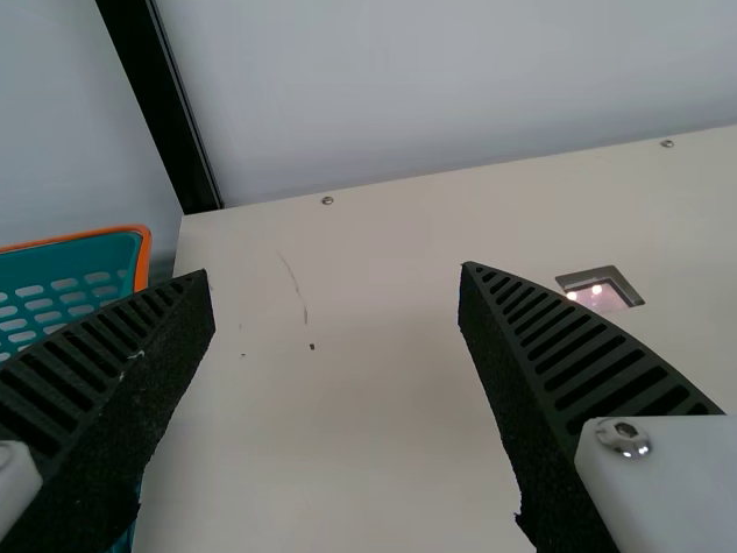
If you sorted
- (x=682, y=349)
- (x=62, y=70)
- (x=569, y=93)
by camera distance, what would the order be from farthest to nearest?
(x=569, y=93), (x=62, y=70), (x=682, y=349)

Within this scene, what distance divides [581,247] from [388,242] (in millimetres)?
185

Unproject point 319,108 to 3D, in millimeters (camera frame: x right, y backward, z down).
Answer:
(-53, -489, -182)

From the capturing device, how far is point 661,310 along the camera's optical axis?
14.93 inches

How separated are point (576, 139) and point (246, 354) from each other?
475mm

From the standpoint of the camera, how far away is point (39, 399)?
0.264ft

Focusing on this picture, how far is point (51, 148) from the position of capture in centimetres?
46.3

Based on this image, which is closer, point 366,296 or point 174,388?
point 174,388

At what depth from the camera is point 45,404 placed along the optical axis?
0.262 ft

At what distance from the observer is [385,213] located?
47.7 centimetres

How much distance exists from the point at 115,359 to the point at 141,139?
0.453 meters

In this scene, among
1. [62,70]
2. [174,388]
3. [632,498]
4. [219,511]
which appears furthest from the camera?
[62,70]

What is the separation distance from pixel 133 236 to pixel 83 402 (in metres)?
0.347

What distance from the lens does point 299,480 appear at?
12.04 inches

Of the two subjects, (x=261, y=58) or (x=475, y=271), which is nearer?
(x=475, y=271)

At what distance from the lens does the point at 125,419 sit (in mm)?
88

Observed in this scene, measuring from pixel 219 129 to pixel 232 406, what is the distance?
0.980 feet

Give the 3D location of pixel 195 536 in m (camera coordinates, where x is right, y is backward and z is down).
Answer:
(-0.110, -0.287, 0.164)

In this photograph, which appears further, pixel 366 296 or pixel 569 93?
pixel 569 93

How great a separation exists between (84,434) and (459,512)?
265 mm

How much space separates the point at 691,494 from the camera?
0.200ft

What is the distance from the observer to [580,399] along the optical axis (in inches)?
3.21

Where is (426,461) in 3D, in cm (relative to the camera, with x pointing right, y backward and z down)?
(3.9, -30.9, 12.5)
